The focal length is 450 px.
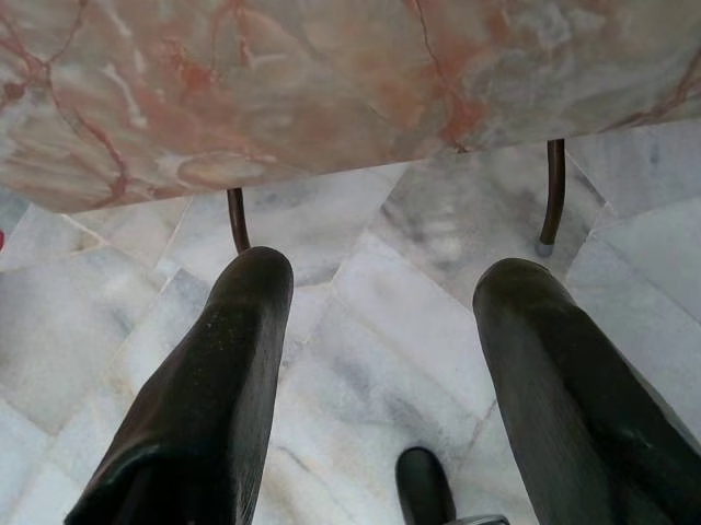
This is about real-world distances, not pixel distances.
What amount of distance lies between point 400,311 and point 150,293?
42.9 centimetres

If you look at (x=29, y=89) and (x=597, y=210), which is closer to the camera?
(x=29, y=89)

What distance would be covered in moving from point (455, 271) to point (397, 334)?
136 millimetres

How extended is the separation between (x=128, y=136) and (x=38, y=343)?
54.2cm

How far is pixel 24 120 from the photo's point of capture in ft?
1.297

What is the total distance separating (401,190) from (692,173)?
473mm

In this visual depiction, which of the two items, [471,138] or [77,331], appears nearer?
[471,138]

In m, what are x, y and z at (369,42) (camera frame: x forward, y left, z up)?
(0.354, -0.015, 0.179)

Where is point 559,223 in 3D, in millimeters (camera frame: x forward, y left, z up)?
(644, -303, 60)

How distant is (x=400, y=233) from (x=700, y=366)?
47.2 centimetres

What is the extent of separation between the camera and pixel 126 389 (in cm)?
71.8

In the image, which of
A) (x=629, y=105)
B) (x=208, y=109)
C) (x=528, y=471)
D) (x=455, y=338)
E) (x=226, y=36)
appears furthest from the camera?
(x=455, y=338)

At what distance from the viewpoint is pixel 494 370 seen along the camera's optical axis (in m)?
0.099

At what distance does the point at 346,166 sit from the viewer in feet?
1.663

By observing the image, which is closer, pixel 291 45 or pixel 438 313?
pixel 291 45

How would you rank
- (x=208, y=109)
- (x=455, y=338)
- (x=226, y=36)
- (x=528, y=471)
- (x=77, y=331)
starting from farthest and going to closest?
1. (x=77, y=331)
2. (x=455, y=338)
3. (x=208, y=109)
4. (x=226, y=36)
5. (x=528, y=471)

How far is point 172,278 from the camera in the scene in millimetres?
767

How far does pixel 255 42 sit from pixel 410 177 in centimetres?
45.9

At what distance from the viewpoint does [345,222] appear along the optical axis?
2.478 feet

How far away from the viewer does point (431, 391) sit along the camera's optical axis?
0.654m

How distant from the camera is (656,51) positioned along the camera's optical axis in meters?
0.392

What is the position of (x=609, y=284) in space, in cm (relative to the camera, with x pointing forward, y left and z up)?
(67.3, -39.5, -3.1)

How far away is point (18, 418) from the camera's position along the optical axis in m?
0.731
